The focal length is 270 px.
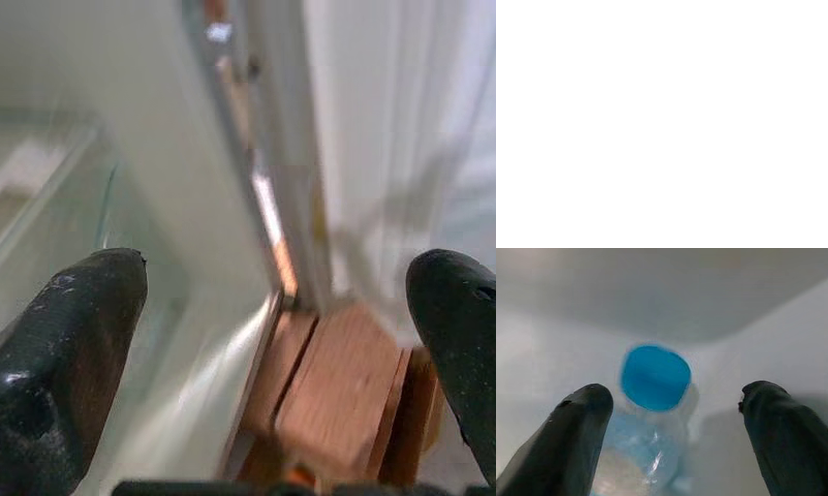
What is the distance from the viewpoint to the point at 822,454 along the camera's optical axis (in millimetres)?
63

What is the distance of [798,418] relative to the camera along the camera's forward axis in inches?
2.85

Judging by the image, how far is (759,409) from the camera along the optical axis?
0.289ft

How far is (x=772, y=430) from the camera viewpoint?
0.079m

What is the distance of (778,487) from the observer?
7.7cm

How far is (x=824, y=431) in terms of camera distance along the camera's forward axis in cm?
6.9

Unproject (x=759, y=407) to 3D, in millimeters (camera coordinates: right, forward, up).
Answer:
(32, 88, -12)

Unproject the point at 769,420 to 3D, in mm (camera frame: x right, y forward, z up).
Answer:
(33, 81, -15)

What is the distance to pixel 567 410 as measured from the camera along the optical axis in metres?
0.075

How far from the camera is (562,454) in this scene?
63 millimetres

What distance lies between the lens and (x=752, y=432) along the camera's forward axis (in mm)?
93
